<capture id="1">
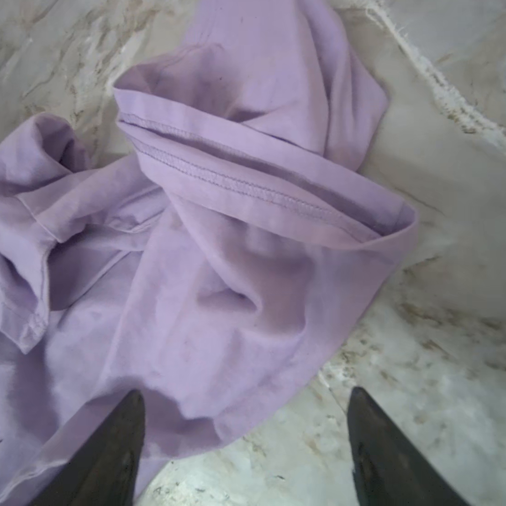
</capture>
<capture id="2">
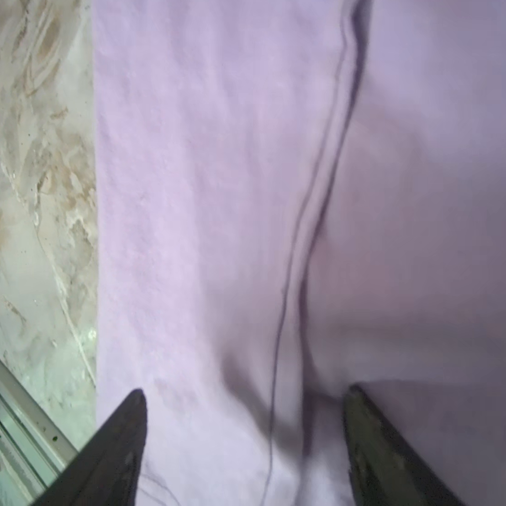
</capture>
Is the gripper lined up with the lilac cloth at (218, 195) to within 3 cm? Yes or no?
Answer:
no
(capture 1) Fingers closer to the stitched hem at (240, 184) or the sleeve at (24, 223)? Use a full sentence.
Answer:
Considering the sleeve at (24, 223) and the stitched hem at (240, 184), the one nearest the gripper tips turns out to be the stitched hem.
